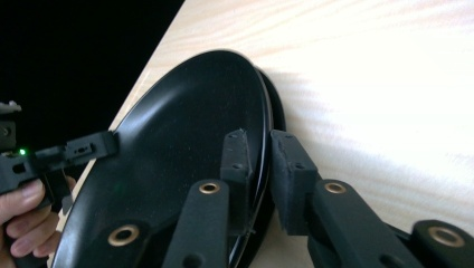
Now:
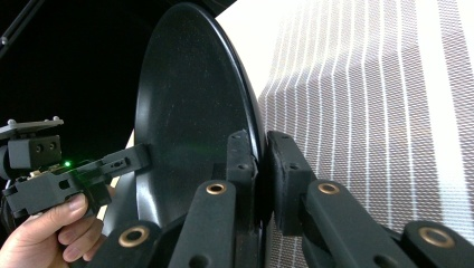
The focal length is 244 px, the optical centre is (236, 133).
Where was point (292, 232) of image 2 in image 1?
on the gripper
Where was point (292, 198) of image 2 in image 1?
on the gripper
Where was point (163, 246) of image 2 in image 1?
on the gripper
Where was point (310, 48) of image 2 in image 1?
out of view
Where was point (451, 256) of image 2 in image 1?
on the gripper
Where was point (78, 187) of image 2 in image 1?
moved
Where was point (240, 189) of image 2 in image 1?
on the gripper
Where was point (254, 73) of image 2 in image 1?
out of view
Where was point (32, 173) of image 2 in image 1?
out of view
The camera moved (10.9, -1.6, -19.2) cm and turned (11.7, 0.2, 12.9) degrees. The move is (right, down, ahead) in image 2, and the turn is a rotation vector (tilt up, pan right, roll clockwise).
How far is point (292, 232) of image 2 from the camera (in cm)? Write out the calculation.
Match in image 1: it moves with the camera, so can't triangulate
Depth by eye ≈ 7.8 cm
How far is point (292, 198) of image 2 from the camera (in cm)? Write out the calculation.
Match in image 1: it moves with the camera, so can't triangulate
Depth by eye ≈ 7.5 cm
